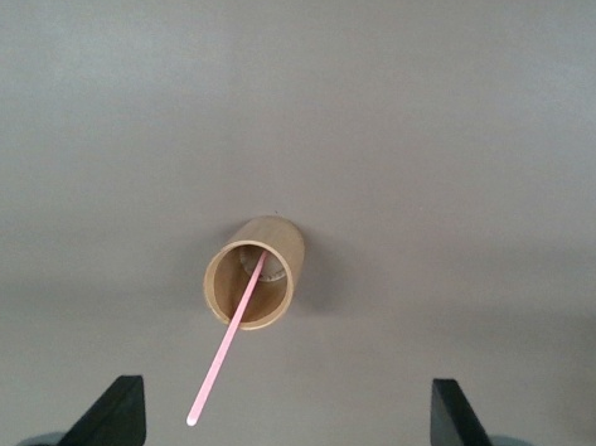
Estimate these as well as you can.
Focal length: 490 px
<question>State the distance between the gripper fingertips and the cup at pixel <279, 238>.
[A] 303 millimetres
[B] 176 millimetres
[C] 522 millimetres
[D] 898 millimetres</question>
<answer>[A]</answer>
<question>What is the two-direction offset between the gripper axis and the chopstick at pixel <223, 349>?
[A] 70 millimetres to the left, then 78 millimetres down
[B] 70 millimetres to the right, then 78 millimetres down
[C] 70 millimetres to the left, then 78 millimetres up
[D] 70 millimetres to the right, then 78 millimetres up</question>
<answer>[A]</answer>
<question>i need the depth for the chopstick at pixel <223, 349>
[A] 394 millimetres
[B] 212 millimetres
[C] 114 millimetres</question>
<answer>[A]</answer>
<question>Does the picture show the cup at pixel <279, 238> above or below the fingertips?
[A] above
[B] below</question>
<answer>[A]</answer>
